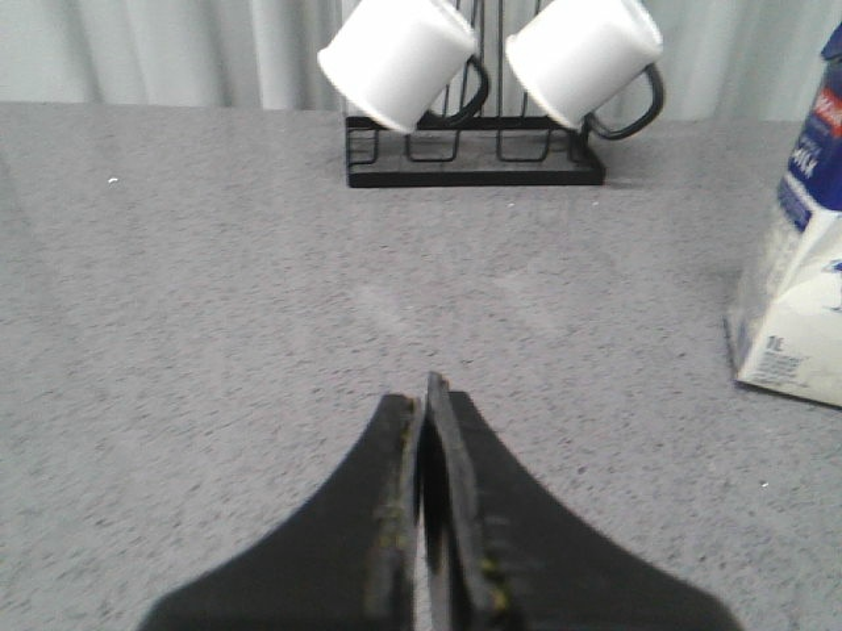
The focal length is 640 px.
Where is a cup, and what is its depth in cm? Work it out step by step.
Pixel: (583, 49)
Edges: (512, 69), (655, 69)
Span in the image = 655 − 512 = 143 px
Actual span ≈ 10.7 cm
Distance = focal length × actual span / span in the image = 640 × 10.7 / 143 = 47.9 cm
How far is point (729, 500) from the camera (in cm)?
30.0
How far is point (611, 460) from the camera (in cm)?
31.6
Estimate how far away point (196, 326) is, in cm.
39.2
